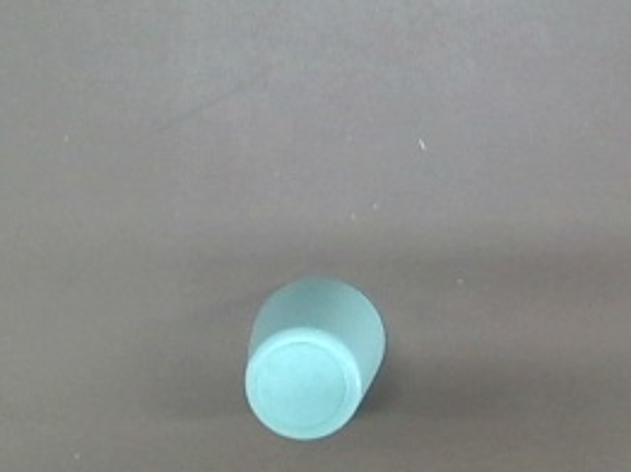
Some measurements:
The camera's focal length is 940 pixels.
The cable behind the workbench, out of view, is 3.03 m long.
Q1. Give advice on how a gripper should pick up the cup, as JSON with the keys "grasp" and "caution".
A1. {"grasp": "Close the fingers gently around opposite sides of the cup", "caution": "Avoid squeezing hard or knocking it over"}

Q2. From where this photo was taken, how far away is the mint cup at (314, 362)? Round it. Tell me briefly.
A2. About 45cm from the camera.

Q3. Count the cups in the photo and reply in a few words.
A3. One cup

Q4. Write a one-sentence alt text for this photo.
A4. A pale turquoise cup sits upside down on a plain grey-brown surface.

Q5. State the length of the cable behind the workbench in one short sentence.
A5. The cable behind the workbench is 3.03 m long.

